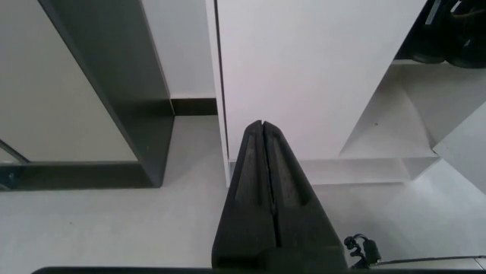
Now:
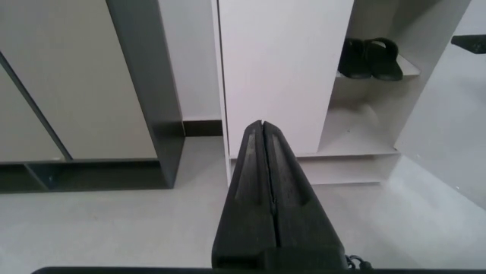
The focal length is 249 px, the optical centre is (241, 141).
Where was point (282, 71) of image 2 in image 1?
[309, 63]
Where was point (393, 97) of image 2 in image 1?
[444, 87]
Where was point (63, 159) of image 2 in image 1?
[16, 162]
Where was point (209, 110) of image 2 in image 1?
[203, 87]
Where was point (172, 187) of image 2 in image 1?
[160, 185]
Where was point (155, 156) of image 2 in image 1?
[133, 158]
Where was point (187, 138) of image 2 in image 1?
[177, 118]
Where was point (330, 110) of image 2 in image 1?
hidden
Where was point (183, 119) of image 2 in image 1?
[171, 96]
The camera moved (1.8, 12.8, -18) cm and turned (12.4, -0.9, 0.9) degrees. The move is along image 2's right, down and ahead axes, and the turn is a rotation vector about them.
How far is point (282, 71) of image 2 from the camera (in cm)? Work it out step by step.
Same point in image 1: (309, 63)
Lens distortion: small
With the camera's turn undone = (309, 63) rotated by (-12.4, 0.9, -0.9) degrees = (309, 118)
Disparity in y = 118 - 71 = 47 px
Pixels from centre = 118 - 141 = -23 px
Depth = (focal length · move down - pixels from centre · move ahead) / disparity = (249 · 12.8 - (-23) · (-18)) / 47 = (3187.2 - 414) / 47 = 2773.2 / 47 = 59.0 cm
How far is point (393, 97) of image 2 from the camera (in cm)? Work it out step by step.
Same point in image 1: (444, 87)
Lens distortion: too large to triangulate
Depth ≈ 77.9 cm
